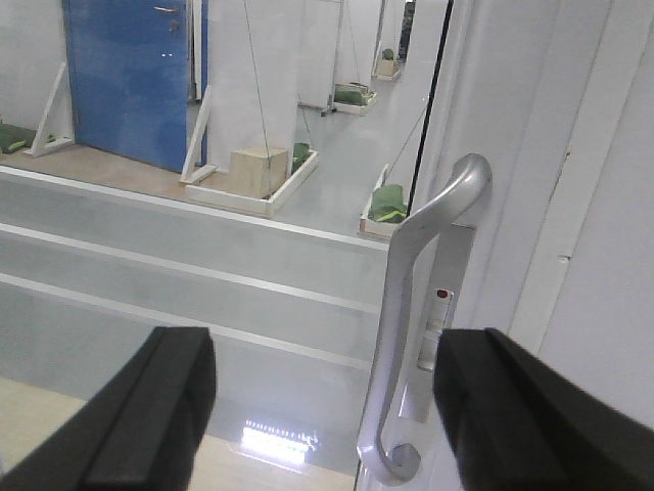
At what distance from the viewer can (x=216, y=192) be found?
1.537 feet

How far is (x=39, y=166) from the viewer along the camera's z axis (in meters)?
0.510

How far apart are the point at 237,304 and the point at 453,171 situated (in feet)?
0.839

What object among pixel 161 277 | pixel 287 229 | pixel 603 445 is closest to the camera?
pixel 603 445

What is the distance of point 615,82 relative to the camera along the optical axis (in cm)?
35.3

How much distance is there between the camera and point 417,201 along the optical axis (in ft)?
1.322

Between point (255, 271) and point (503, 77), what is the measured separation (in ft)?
0.910

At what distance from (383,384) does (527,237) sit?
0.570 feet

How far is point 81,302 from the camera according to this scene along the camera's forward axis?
56.3 cm

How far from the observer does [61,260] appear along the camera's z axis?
0.547 metres

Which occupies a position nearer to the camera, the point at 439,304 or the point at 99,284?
the point at 439,304

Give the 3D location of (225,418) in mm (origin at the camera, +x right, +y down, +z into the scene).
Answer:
(-116, 218, 583)

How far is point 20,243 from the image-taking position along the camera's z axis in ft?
1.812

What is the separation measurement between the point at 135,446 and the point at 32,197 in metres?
0.528

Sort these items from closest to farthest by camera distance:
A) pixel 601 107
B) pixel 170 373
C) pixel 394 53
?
pixel 170 373
pixel 601 107
pixel 394 53

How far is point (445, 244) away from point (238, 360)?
0.848 feet

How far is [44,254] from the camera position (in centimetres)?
54.9

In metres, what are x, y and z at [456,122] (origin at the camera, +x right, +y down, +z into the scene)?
(0.095, -0.078, 0.374)

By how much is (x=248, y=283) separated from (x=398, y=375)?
167 mm

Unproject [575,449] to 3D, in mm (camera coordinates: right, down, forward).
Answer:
(37, 33, 76)

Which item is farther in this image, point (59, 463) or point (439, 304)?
point (439, 304)

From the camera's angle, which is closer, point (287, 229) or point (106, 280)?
point (287, 229)

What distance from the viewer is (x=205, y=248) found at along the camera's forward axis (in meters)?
0.495
